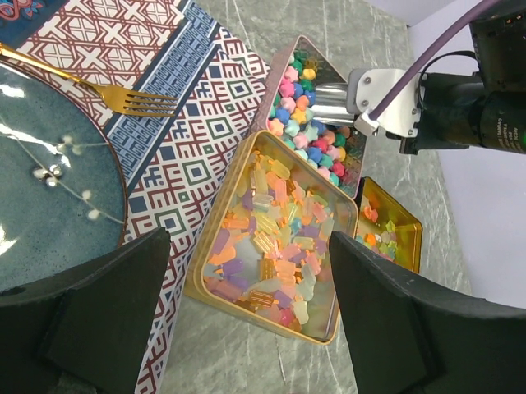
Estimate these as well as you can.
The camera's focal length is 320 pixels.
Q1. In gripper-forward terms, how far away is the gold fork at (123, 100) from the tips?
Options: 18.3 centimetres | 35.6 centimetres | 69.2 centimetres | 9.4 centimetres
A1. 18.3 centimetres

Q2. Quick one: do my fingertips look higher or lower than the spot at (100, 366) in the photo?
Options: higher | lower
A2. higher

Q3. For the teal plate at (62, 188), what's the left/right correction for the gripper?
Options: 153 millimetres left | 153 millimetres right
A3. 153 millimetres left

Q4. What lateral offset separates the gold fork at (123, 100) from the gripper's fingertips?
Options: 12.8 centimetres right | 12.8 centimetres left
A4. 12.8 centimetres left

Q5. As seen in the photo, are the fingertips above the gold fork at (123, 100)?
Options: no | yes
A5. no

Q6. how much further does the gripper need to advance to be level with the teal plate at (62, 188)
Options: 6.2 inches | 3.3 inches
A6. 3.3 inches

